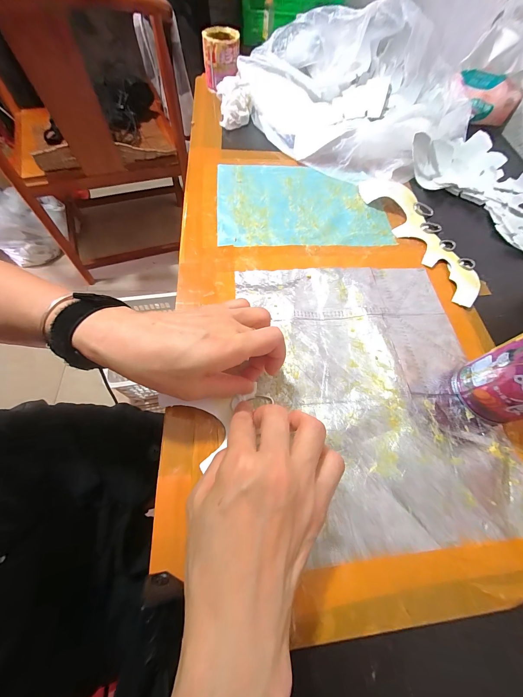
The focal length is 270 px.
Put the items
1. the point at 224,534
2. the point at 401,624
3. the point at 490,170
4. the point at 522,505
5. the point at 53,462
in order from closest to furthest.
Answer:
the point at 224,534, the point at 401,624, the point at 522,505, the point at 53,462, the point at 490,170

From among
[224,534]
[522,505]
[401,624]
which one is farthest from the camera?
[522,505]

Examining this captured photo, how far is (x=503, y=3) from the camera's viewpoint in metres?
0.515

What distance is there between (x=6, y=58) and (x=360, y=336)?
1.778 meters

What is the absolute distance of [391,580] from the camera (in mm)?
198

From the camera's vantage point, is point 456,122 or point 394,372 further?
point 456,122

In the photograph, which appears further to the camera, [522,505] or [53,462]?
[53,462]

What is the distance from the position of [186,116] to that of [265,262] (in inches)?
37.57

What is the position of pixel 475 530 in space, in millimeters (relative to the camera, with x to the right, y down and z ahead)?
(173, 147, 214)

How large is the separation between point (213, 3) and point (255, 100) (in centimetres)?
118.7

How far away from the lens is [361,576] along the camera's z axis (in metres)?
0.198

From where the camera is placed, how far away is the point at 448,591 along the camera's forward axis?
0.197 meters

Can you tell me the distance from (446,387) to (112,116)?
3.937 ft

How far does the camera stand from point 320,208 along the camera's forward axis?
1.242 ft

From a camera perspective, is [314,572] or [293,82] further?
[293,82]

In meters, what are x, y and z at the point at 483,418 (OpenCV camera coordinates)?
(0.214, 0.068, 0.256)

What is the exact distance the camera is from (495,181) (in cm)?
41.8

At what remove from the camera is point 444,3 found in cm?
62.7

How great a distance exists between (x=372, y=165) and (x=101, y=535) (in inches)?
24.81

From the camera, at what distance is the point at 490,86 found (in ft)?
1.571

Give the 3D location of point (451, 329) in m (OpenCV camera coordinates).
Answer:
(0.218, -0.022, 0.303)

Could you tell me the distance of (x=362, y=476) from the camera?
22.7cm

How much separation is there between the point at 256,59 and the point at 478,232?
0.480 m
